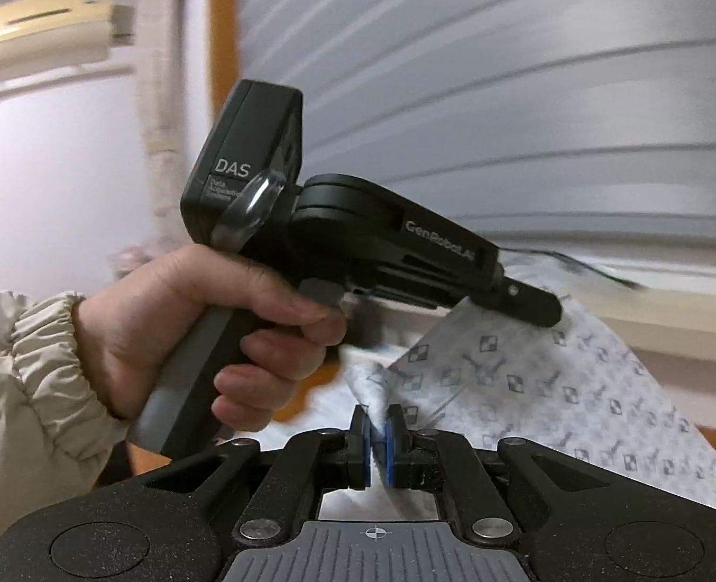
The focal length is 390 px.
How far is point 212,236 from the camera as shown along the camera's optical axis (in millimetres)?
182

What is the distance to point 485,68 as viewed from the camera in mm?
453

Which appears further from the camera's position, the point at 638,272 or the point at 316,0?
the point at 316,0

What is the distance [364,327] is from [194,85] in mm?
1121

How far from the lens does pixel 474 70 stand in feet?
1.53

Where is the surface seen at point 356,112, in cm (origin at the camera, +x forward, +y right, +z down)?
(66.8, -0.6, -32.0)

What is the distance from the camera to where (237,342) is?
0.620ft

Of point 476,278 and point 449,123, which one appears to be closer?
point 476,278

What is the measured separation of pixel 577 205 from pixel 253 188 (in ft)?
1.32

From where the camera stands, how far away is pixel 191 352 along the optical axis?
18.4 cm

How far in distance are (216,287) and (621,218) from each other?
1.384 ft

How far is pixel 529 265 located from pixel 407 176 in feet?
0.83

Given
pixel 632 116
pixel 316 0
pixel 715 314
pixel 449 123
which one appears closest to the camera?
pixel 715 314

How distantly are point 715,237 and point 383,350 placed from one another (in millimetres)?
460

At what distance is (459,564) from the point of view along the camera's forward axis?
0.05 metres

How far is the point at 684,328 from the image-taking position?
0.812ft

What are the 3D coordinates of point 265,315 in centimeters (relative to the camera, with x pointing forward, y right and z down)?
(18.2, -4.3, 1.1)

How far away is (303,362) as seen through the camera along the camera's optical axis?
195mm

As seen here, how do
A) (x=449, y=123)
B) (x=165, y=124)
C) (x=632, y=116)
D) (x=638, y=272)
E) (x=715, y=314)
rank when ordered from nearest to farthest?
(x=715, y=314) → (x=632, y=116) → (x=638, y=272) → (x=449, y=123) → (x=165, y=124)

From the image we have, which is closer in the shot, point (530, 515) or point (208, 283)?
point (530, 515)

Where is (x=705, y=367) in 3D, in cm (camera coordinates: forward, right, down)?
(26.0, 32.1, 6.4)

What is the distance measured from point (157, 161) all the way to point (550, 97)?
1311 millimetres

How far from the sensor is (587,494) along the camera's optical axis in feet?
0.20
